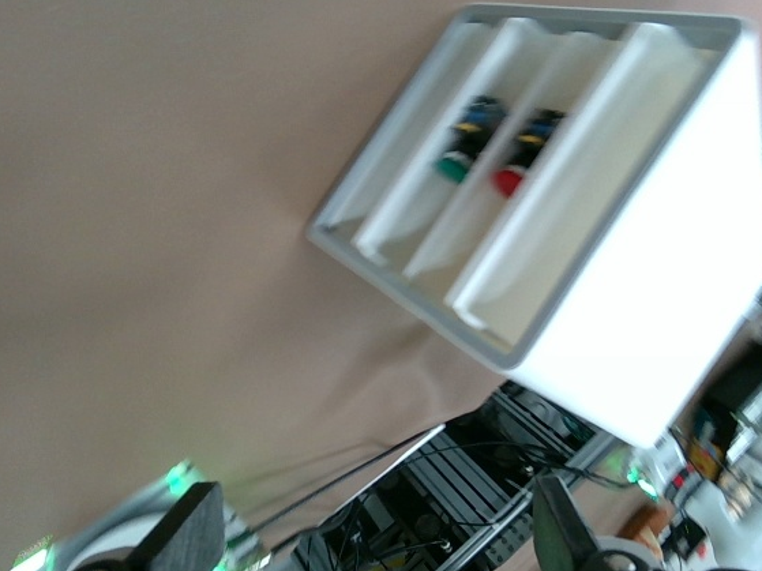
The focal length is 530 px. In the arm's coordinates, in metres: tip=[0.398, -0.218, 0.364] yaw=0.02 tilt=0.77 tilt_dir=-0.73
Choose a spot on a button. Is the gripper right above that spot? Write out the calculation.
Button: pixel (522, 154)
Where the gripper would land: (127, 165)
Gap right in the image ≈ 0.267 m
Gap up in the image ≈ -0.004 m
Image right, in the arm's axes = (cos(yaw), sin(yaw)) = (cos(0.02), sin(0.02)) = (1.000, 0.020)
Image up, in the arm's axes = (-sin(yaw), cos(yaw)) = (-0.020, 1.000)
Move = gap right × image right + gap up × image up = 0.267 × (1.000, 0.020) + (-0.004) × (-0.020, 1.000) = (0.267, 0.001) m
Goal = tip + move = (0.398, -0.218) + (0.267, 0.001) = (0.665, -0.217) m
Distance to move = √(0.267² + 0.001²) = 0.267 m
Lined up (within 0.02 m)? 0.267 ≥ 0.02, so no
